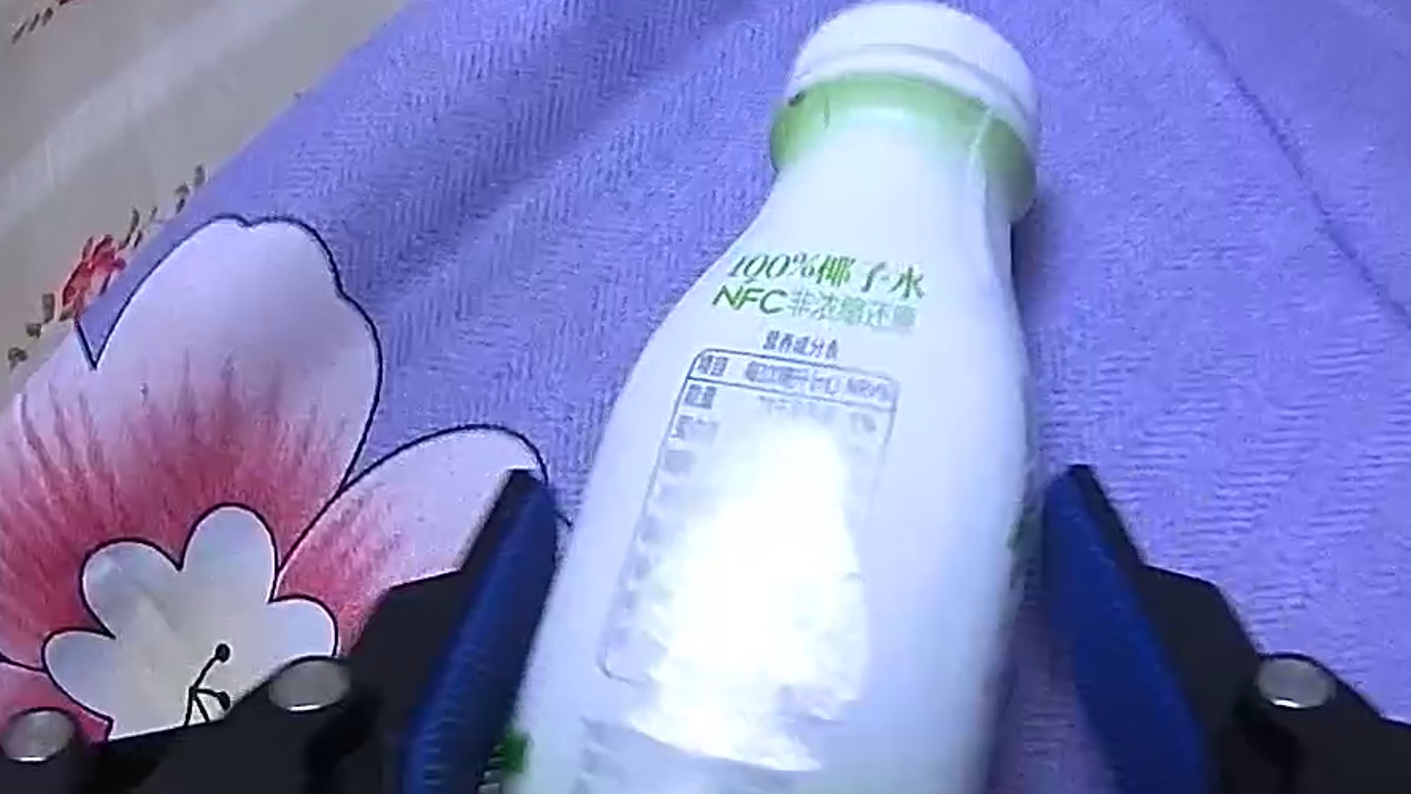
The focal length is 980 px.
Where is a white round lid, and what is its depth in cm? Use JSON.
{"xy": [932, 42], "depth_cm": 13.8}
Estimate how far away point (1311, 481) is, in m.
0.134
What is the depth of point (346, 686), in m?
0.073
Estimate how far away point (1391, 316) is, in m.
0.144
